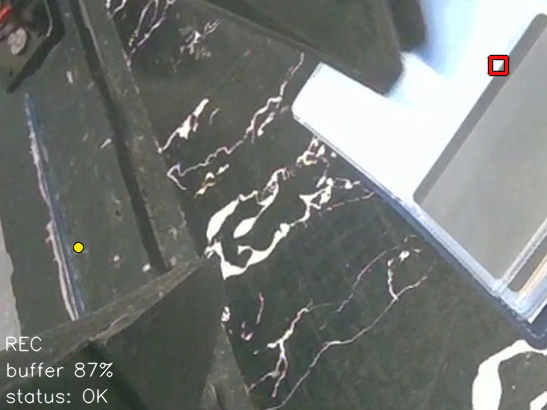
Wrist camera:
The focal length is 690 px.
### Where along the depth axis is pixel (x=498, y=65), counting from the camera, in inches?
around 9.6 inches

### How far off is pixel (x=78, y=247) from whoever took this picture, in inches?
around 17.7 inches

